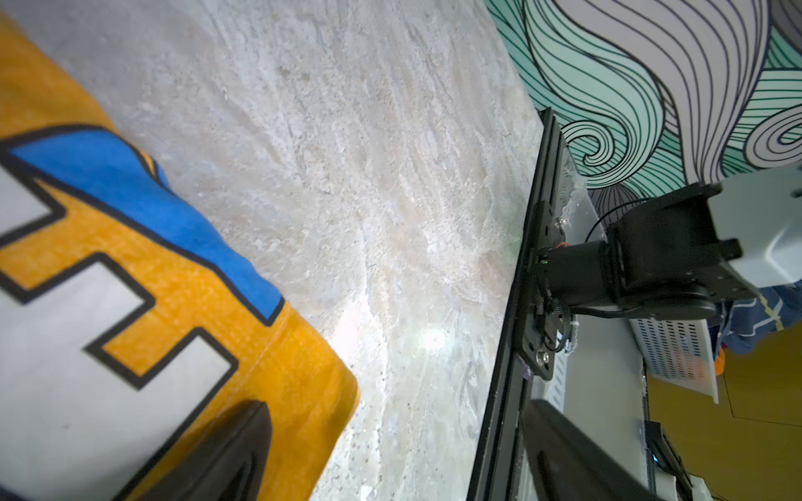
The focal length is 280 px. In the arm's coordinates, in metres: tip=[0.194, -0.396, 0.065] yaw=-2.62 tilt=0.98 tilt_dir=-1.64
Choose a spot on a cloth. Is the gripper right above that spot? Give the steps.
Cloth: pixel (148, 332)
Spot straight below the gripper: (339, 394)
Error right in the image: about -0.070 m
Error up in the image: about 0.023 m
Image right, in the arm's axes = (cos(yaw), sin(yaw)) = (cos(-2.62), sin(-2.62)) = (-0.867, -0.498)
Image up, in the arm's axes = (-sin(yaw), cos(yaw)) = (0.498, -0.867)
Move = error right * image right + error up * image up = -0.070 * (-0.867, -0.498) + 0.023 * (0.498, -0.867) = (0.072, 0.015) m
Target = tip + move = (0.194, -0.396) + (0.072, 0.015) = (0.266, -0.381) m
Length of the move = sqrt(0.072^2 + 0.015^2) = 0.074 m
Lined up (within 0.02 m)? 0.074 >= 0.02, so no
